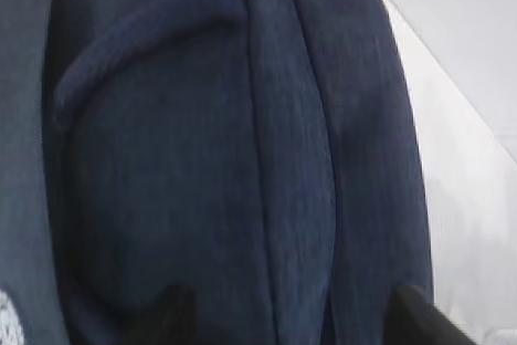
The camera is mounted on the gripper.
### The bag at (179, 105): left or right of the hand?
Left.

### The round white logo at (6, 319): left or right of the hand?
Left.

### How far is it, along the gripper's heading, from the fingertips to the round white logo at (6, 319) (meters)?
0.082m.

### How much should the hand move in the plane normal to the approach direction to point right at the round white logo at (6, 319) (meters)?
Left 0.113m, then down 0.058m.

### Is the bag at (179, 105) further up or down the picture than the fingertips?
Up.

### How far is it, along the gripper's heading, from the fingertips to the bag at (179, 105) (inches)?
2.0in.

